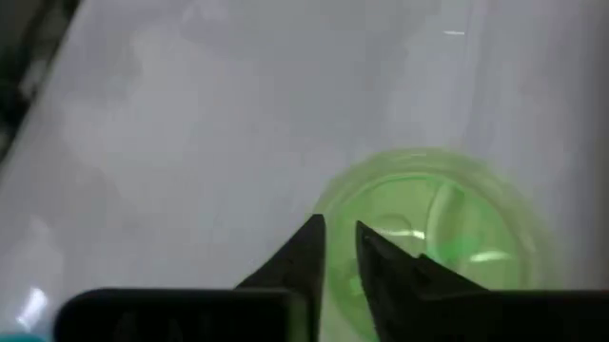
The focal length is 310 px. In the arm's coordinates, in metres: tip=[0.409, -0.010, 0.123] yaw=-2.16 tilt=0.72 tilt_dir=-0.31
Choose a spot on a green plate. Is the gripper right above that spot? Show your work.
Green plate: pixel (447, 237)
Spot straight below the gripper: (360, 251)
Offset right in the picture: about 0.061 m
Offset up in the picture: about 0.008 m
Picture right, in the arm's axes = (cos(yaw), sin(yaw)) = (cos(-2.16), sin(-2.16)) = (-0.556, -0.831)
Picture up, in the arm's axes = (-sin(yaw), cos(yaw)) = (0.831, -0.556)
Move = offset right * picture right + offset up * picture up = 0.061 * (-0.556, -0.831) + 0.008 * (0.831, -0.556) = (-0.027, -0.055) m
New position = tip + move = (0.409, -0.010) + (-0.027, -0.055) = (0.382, -0.065) m
Length of the move = sqrt((-0.027)^2 + (-0.055)^2) = 0.061 m
Lined up (within 0.02 m)? 0.061 >= 0.02, so no
